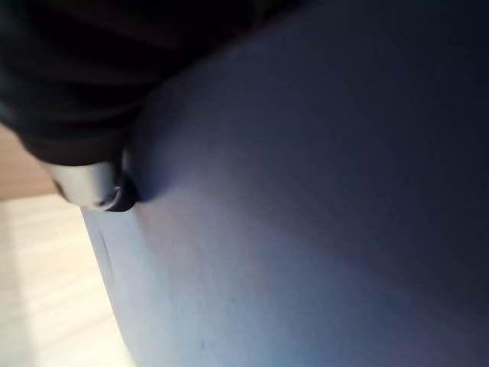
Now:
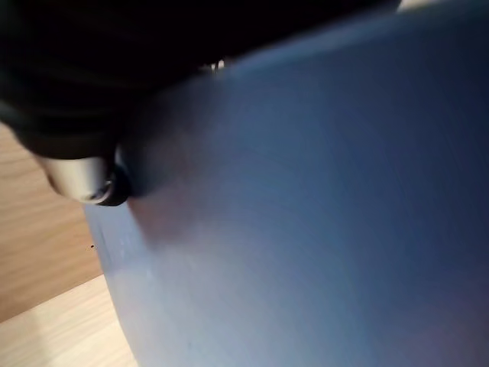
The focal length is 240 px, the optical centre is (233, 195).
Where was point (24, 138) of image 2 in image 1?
on the gripper
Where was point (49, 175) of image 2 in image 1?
on the gripper
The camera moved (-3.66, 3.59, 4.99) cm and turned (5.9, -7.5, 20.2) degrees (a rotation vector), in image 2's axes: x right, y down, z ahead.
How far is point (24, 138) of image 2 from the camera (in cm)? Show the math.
In image 1: it moves with the camera, so can't triangulate
Depth by eye: about 6.2 cm
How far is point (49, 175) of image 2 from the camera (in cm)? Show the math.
In image 1: it moves with the camera, so can't triangulate
Depth by eye: about 7.8 cm
